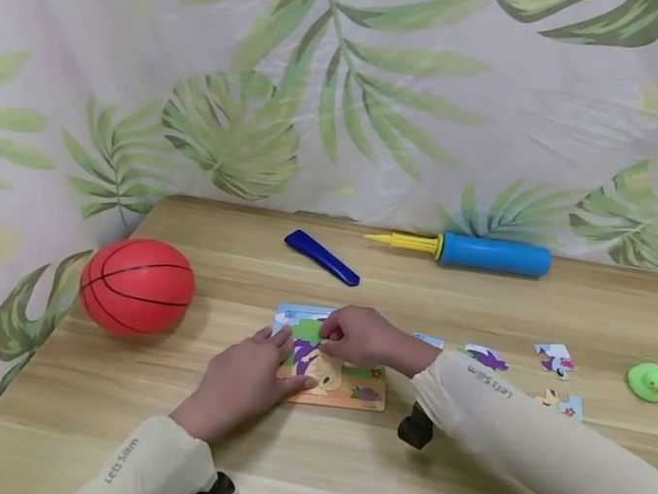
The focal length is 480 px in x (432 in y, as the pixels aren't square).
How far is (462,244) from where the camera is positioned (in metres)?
0.700

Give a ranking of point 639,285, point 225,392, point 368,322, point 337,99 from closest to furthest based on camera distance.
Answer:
1. point 225,392
2. point 368,322
3. point 337,99
4. point 639,285

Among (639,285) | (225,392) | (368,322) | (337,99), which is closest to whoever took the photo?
(225,392)

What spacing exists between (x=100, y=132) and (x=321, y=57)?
0.337 metres

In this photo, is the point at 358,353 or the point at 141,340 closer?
the point at 358,353

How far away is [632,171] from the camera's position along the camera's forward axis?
610 millimetres

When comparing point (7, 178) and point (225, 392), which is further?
point (7, 178)

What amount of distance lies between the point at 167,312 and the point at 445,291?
14.92 inches

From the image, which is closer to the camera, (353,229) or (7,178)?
(7,178)

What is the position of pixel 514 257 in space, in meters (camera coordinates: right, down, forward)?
(0.275, 0.016, 0.697)

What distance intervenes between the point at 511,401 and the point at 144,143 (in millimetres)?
625

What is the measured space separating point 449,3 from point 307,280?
420 millimetres

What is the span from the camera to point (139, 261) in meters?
0.546

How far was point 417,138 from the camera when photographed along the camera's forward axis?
0.641 m

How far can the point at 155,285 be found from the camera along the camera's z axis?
21.67 inches

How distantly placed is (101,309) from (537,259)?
586mm

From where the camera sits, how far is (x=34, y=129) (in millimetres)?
536

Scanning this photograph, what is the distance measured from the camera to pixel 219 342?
60.8cm

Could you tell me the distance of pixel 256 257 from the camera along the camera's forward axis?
712mm

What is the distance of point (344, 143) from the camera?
655 mm

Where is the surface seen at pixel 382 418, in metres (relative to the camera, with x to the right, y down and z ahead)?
(0.060, 0.215, 0.536)

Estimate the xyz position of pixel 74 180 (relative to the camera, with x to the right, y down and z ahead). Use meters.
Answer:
(-0.336, -0.098, 0.636)

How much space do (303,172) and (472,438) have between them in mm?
461
